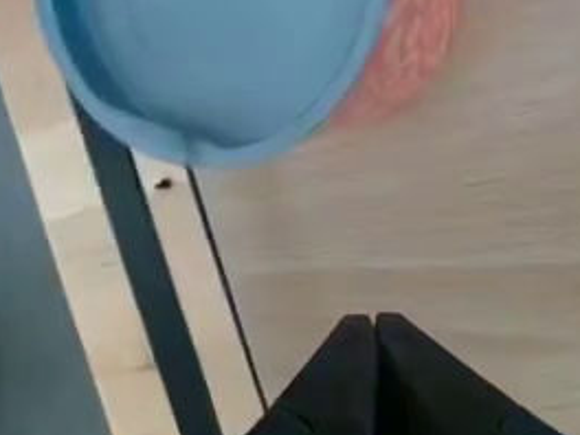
1. Which of these two is further from the camera: the surface at (357, 247), the surface at (337, 47)?
surface at (357, 247)
2. Can you tell if the surface at (471, 216) is more than 0.1 meters away from the camera?
yes
3. how far away is the surface at (438, 324) from the surface at (422, 69)
In meters, please.
0.060
4. Say the depth of the surface at (453, 198). In meters, please.
0.160
5. How far is the surface at (357, 247) from the surface at (337, 47) (meters)?
0.076
